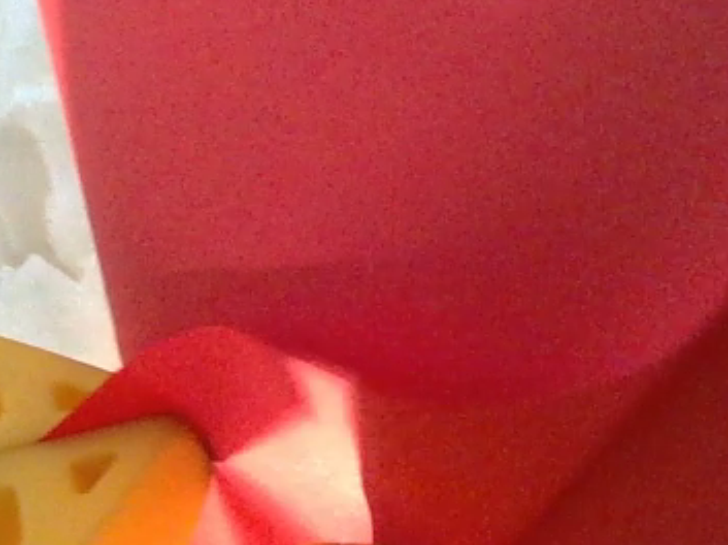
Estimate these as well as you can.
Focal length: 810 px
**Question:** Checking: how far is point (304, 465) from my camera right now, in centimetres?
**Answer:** 9.3 centimetres

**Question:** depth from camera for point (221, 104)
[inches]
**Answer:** 3.5 inches

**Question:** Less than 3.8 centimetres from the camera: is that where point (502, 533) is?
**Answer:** No

